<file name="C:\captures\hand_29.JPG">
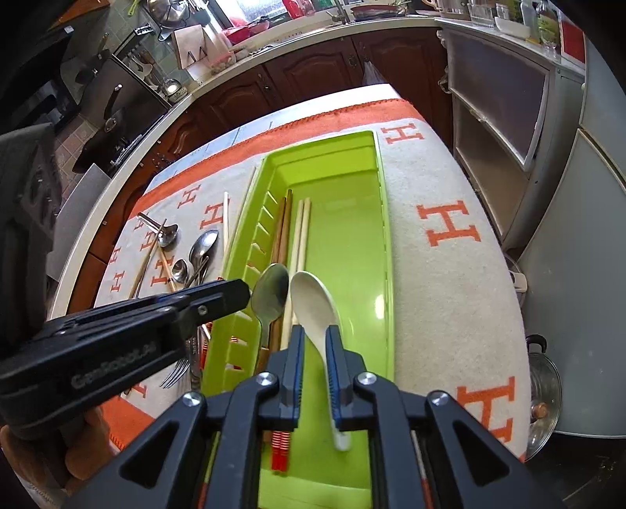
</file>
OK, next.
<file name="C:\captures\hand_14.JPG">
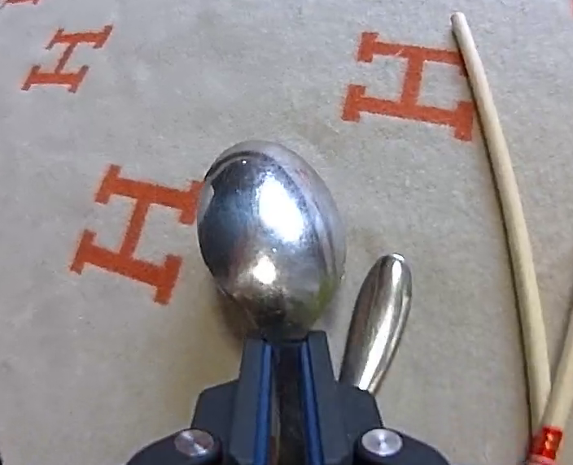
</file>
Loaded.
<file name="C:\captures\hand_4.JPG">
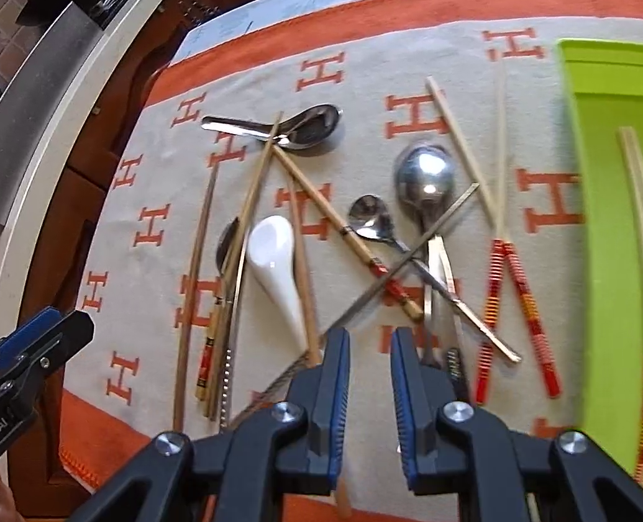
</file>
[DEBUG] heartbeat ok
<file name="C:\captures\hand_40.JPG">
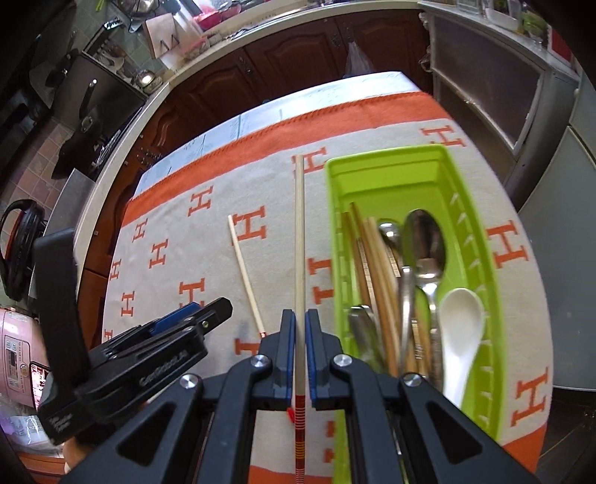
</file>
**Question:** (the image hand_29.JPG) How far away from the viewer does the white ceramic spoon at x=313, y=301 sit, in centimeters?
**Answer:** 17cm

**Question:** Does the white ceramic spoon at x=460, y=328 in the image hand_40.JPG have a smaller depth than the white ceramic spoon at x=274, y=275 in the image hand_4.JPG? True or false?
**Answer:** True

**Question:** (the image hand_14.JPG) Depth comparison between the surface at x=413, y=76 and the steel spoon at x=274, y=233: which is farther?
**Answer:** The surface at x=413, y=76

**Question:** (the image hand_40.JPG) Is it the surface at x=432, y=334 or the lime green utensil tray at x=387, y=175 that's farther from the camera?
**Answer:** The lime green utensil tray at x=387, y=175

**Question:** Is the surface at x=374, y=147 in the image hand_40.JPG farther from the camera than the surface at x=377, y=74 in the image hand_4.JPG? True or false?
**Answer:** False

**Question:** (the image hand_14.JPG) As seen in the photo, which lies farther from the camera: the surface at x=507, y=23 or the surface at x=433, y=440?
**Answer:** The surface at x=507, y=23

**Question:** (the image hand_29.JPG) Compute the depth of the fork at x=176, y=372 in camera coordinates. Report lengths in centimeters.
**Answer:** 20cm

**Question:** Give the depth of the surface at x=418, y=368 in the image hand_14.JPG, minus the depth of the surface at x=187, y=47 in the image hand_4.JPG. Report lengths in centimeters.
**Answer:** -37cm

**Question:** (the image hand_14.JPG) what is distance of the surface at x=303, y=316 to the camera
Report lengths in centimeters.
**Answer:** 12cm

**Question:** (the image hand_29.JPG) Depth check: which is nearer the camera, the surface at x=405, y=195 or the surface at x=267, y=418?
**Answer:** The surface at x=267, y=418

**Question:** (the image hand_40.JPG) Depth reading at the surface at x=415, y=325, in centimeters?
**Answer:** 15cm

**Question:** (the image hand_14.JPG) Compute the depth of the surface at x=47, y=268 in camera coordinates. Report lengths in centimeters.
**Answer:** 18cm

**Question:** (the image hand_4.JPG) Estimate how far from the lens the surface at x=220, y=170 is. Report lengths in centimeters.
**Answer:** 33cm

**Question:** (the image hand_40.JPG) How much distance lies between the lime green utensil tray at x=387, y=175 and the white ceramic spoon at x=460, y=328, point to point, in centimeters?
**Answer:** 15cm

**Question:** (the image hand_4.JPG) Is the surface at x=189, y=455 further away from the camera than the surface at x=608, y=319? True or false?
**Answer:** False

